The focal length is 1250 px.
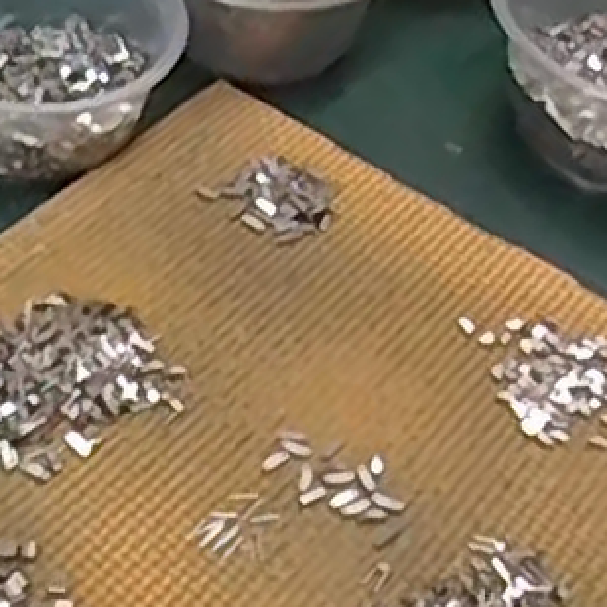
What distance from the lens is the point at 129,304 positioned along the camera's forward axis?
43.4 cm

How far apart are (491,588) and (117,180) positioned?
0.687ft

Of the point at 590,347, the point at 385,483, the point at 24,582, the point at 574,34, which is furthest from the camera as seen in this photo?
the point at 574,34

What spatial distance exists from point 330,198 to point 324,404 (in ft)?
0.320

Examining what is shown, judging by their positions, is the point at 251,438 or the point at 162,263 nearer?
the point at 251,438

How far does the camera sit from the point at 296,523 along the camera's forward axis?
1.254 ft

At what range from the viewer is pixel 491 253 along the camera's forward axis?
0.473 m

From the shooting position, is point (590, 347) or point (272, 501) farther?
point (590, 347)

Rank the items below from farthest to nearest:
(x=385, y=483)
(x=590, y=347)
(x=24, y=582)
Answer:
1. (x=590, y=347)
2. (x=385, y=483)
3. (x=24, y=582)

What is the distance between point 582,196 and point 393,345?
0.131m

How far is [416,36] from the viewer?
57.6 centimetres

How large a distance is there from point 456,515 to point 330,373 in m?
0.066

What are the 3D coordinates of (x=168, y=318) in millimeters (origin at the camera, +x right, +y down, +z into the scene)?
(-47, 5, 432)

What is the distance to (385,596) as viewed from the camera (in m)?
0.367

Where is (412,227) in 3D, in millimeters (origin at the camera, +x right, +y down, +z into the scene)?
(41, -29, 478)

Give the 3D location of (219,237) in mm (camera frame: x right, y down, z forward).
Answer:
(-31, -25, 461)

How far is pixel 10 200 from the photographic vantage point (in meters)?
0.478

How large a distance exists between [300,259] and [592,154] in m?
0.129

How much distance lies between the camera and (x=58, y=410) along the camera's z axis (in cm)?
39.3

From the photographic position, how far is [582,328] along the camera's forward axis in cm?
44.9

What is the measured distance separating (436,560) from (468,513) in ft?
0.070

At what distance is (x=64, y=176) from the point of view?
0.470 m
